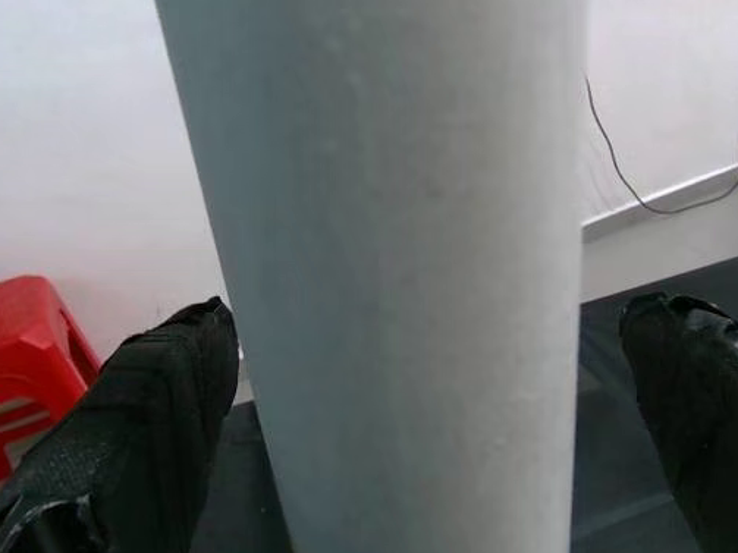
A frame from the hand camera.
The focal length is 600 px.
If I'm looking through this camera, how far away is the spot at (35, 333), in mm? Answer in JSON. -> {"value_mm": 892}
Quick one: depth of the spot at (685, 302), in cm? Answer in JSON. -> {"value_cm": 9.0}
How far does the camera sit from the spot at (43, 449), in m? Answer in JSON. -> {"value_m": 0.065}
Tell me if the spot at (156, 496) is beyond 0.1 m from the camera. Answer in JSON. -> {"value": false}
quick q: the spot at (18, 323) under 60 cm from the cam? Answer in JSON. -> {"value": false}
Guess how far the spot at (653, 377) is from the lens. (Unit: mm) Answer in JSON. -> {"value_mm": 90}
